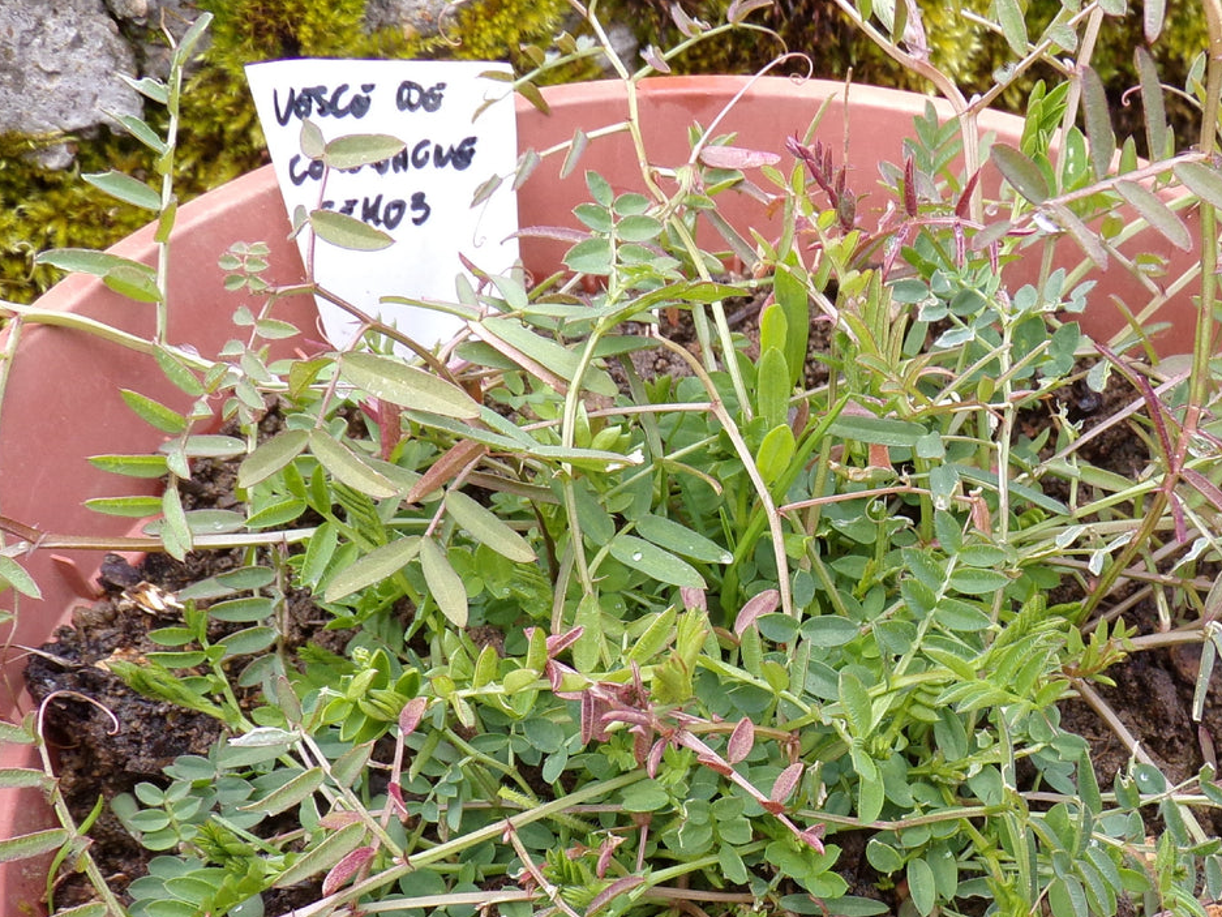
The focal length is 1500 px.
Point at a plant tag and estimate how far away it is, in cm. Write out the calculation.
Position in the image: (393, 188)
Edge pixels: (343, 59), (453, 335)
Apparent size = sqrt((453 - 343)^2 + (335 - 59)^2) = 297 px
Physical size: about 5.6 cm
Distance = focal length * physical size / apparent size = 1500 * 5.6 / 297 = 28.3 cm
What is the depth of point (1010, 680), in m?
0.22
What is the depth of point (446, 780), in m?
0.24
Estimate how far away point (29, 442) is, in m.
0.26
